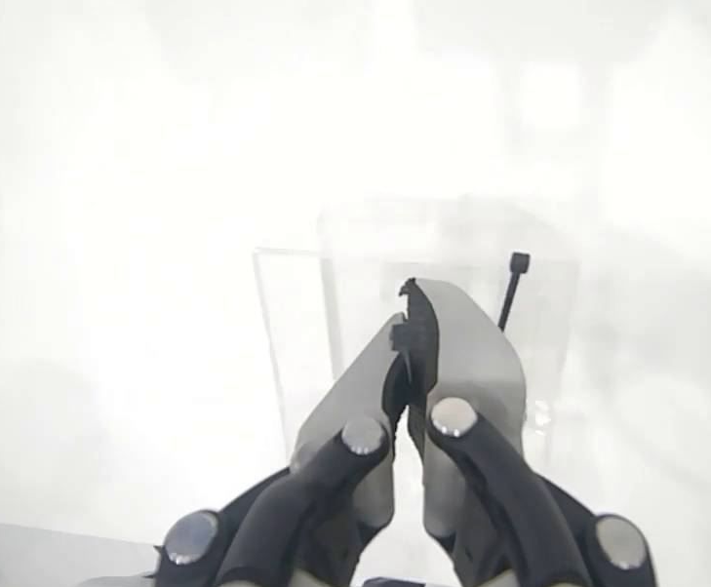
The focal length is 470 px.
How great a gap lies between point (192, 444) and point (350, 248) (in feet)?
0.481

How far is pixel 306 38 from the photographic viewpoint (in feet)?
0.484

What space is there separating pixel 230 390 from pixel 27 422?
140mm

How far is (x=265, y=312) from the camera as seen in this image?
7.66 inches

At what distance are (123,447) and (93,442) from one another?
2.0 centimetres

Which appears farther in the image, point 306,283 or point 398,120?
point 306,283

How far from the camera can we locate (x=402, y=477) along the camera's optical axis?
0.692 feet

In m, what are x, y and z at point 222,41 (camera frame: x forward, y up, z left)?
(0.156, 0.082, 0.041)

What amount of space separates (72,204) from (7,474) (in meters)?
0.208

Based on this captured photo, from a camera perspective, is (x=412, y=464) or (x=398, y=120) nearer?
(x=398, y=120)

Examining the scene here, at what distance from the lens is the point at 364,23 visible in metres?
0.140

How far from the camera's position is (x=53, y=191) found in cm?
20.1

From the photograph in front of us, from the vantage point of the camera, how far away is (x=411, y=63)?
0.461ft

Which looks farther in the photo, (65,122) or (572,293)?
(65,122)

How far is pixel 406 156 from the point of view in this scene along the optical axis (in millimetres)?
152

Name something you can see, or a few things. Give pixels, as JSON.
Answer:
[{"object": "clear plastic holder", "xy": [296, 335]}]

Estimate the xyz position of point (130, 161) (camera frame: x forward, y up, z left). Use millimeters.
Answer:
(185, 50, 83)

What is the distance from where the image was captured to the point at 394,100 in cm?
14.6
